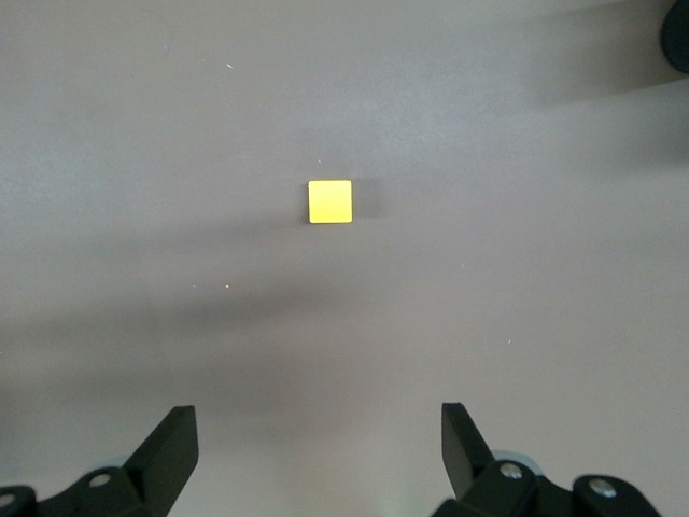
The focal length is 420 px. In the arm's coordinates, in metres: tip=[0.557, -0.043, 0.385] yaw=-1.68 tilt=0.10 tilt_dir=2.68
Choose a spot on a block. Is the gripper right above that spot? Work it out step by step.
Block: at (331, 200)
Where the gripper would land: (345, 244)
Gap right in the image ≈ -0.015 m
Gap up in the image ≈ 0.060 m
Image right, in the arm's axes = (cos(yaw), sin(yaw)) = (cos(-1.68), sin(-1.68)) = (-0.109, -0.994)
Image up, in the arm's axes = (-sin(yaw), cos(yaw)) = (0.994, -0.109)
Move = gap right · image right + gap up · image up = -0.015 · (-0.109, -0.994) + 0.060 · (0.994, -0.109) = (0.061, 0.008) m
Target = tip + move = (0.557, -0.043) + (0.061, 0.008) = (0.618, -0.035) m
Distance to move = √(0.061² + 0.008²) = 0.062 m
Lined up (within 0.02 m)? 0.062 ≥ 0.02, so no
